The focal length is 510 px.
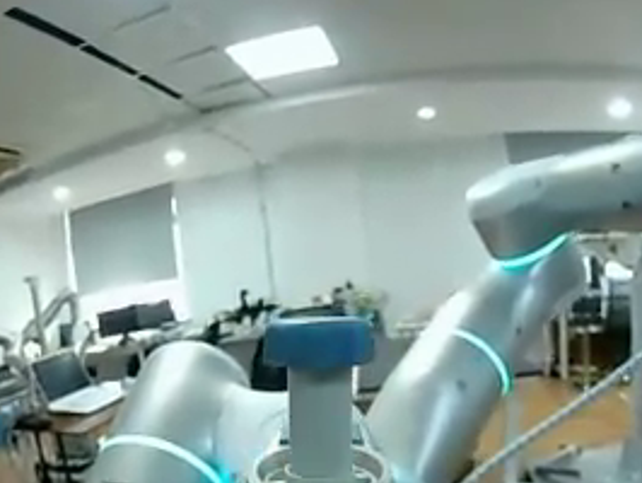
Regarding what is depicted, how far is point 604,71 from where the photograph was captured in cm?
341.8

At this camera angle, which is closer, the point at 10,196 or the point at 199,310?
the point at 10,196

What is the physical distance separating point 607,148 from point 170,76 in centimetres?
322.8

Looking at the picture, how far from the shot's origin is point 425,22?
290.5cm

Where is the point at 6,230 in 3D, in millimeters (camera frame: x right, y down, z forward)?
(-3698, -354, 5315)

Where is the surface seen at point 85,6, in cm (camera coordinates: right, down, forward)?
(-109.3, -122.1, 213.1)

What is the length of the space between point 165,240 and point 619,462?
5103mm

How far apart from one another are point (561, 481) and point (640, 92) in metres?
3.381

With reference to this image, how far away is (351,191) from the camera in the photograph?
5405 millimetres

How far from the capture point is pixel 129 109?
3.662 metres

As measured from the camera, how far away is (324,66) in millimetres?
3374

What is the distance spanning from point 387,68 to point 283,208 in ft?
7.427

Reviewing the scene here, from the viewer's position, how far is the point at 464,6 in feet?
8.804

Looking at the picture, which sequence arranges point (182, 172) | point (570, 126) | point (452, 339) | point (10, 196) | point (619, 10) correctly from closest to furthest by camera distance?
point (452, 339) < point (619, 10) < point (10, 196) < point (570, 126) < point (182, 172)

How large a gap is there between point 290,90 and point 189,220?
2.433 meters

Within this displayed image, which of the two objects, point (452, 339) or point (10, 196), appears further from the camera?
point (10, 196)

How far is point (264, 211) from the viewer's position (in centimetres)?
559.4

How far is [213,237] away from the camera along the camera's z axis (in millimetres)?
5694

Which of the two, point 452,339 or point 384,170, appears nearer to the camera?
point 452,339

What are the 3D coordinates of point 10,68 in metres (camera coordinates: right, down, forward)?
(-1.722, -1.119, 2.461)

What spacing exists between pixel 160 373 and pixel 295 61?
3154 millimetres

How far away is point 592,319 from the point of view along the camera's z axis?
414.0 centimetres

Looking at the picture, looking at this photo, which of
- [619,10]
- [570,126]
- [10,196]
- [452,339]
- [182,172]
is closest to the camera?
[452,339]
